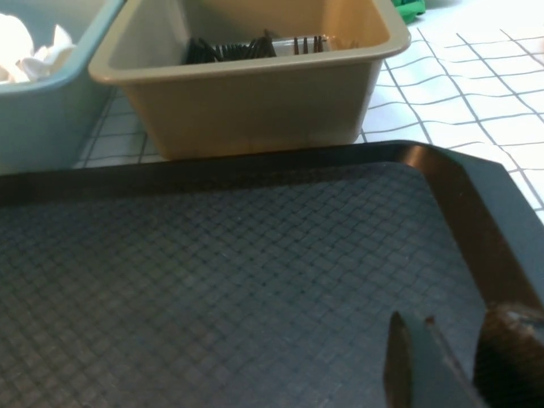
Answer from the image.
Operator: is pixel (452, 250) further away than 50 centimeters from cam
Format: JSON
Robot: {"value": false}
Operator: In this image, which is closer: pixel (540, 311) or pixel (207, 212)? Format: JSON
Robot: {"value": "pixel (540, 311)"}
Operator: How far is pixel (452, 250) located from pixel (390, 210) in centimeters? Format: JSON
Robot: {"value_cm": 5.3}
Operator: Taking pixel (96, 343) as the reference, how far behind it is pixel (15, 141) in depth in centimeters? Format: JSON
Robot: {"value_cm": 11.8}
